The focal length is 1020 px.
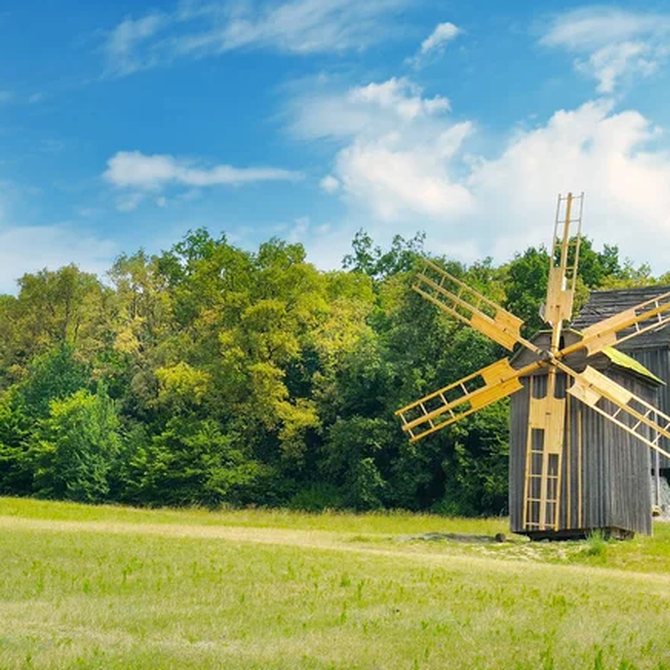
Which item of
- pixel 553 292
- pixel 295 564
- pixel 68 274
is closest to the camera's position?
pixel 295 564

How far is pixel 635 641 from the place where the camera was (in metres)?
13.3

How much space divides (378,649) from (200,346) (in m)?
48.3

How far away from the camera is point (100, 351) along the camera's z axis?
231 feet

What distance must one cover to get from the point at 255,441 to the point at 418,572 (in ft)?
124

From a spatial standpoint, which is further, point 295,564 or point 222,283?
point 222,283

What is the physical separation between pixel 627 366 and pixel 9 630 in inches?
1014

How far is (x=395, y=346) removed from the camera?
181ft

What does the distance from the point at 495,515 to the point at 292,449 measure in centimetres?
1255

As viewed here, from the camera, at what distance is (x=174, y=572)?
19684mm

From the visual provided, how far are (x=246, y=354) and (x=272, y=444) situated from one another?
17.9ft

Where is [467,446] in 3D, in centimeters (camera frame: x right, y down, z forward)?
(670, 561, 5097)

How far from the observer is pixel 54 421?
59942 mm

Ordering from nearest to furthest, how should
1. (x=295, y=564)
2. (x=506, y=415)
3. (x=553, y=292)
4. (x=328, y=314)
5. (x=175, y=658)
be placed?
1. (x=175, y=658)
2. (x=295, y=564)
3. (x=553, y=292)
4. (x=506, y=415)
5. (x=328, y=314)

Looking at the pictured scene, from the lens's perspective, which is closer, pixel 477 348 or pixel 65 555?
pixel 65 555

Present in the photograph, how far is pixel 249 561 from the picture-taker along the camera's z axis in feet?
71.4

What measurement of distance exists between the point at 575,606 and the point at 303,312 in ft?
139

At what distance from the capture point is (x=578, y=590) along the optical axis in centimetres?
1870

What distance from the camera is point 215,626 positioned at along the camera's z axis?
45.8ft

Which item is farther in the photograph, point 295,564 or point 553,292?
point 553,292

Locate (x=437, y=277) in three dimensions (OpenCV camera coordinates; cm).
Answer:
(555, -313, 5522)

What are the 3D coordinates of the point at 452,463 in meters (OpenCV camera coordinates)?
(5.93, 6.47, 51.05)

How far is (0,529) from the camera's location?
28.1 meters
